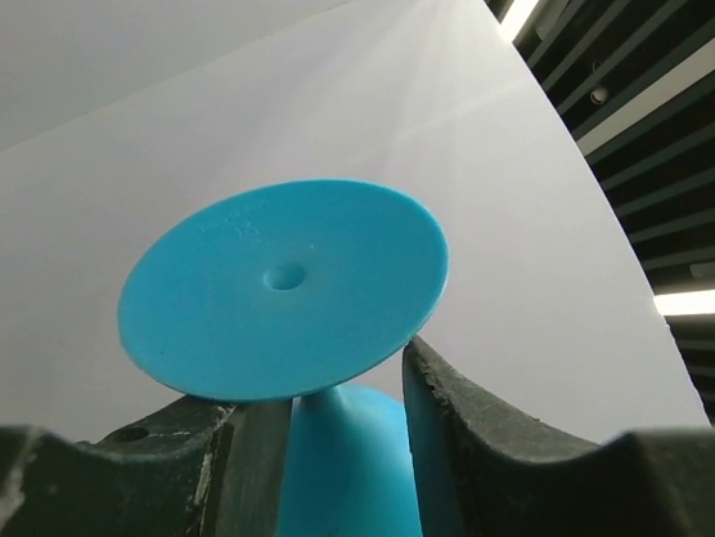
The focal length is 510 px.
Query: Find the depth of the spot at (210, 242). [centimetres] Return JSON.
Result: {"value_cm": 12.2}
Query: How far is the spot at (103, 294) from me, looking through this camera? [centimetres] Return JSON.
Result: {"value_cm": 70.8}
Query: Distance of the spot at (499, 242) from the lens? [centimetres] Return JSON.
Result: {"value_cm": 71.8}
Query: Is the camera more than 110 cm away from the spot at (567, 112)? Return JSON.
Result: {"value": true}
